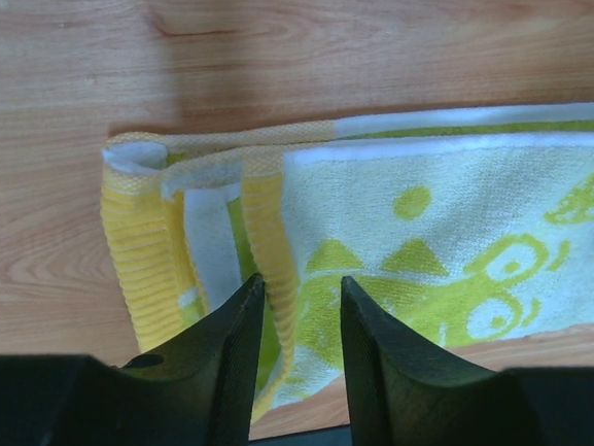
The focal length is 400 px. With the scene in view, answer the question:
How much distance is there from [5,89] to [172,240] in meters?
0.07

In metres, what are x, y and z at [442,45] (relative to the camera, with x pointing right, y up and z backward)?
(0.048, 0.058, -0.131)

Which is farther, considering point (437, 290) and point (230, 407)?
point (437, 290)

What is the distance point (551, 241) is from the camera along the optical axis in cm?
17.6

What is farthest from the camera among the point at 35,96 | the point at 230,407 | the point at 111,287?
the point at 111,287

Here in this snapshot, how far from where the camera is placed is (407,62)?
5.23 inches

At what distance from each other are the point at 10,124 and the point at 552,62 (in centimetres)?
18.1

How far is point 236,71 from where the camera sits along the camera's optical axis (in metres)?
0.13

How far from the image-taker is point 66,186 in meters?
0.14

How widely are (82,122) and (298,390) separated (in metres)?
0.14

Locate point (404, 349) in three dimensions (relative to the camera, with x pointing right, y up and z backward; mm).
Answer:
(22, -26, -82)

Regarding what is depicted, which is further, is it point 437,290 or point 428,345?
point 437,290

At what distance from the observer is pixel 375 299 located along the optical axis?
0.17m

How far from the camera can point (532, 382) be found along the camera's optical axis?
3.2 centimetres

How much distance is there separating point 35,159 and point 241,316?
0.09 m

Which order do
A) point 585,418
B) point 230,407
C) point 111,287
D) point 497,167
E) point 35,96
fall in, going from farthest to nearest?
point 111,287 > point 497,167 > point 35,96 > point 230,407 > point 585,418

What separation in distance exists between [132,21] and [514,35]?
12.0cm

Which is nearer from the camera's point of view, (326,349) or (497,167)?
(497,167)

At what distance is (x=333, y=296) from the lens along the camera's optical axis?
0.557 ft

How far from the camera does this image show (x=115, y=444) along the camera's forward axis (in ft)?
0.13

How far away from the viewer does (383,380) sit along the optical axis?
68mm

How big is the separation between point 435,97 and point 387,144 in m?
0.03

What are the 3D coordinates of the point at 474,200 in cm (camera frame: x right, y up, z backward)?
(6.9, 0.9, -15.5)
